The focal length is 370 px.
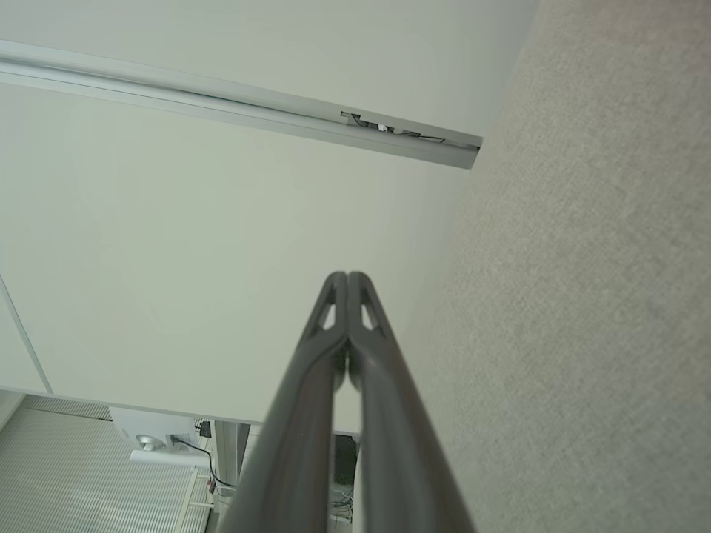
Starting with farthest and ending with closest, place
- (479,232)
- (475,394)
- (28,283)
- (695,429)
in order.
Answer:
(28,283), (479,232), (475,394), (695,429)

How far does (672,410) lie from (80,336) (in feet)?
4.065

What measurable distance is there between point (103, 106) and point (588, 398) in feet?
2.654

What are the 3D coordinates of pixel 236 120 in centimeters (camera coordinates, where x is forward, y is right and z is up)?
(64.5, -21.5, 26.5)

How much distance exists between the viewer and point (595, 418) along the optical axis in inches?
6.70

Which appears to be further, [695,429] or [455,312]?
[455,312]

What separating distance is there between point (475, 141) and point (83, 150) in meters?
0.750

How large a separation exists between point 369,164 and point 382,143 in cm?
4.6

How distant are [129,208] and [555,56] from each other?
800 mm

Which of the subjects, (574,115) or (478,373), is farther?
(478,373)

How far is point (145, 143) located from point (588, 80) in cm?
71.8

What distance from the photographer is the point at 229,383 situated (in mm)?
1109

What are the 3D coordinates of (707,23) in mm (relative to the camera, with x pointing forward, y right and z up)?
(142, 148, 102)

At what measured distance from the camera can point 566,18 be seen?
24.8 centimetres

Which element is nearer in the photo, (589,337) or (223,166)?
(589,337)

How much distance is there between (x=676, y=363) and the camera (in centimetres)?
13.7

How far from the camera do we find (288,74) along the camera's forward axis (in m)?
0.597

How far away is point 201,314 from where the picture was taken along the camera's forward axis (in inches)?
36.94

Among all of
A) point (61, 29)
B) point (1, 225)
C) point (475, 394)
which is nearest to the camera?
point (475, 394)

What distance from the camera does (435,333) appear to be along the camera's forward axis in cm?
39.1

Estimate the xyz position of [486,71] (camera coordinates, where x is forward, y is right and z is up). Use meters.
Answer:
(0.590, 0.217, 0.324)

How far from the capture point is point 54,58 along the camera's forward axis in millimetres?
584

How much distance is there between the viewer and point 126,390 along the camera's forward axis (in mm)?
1133
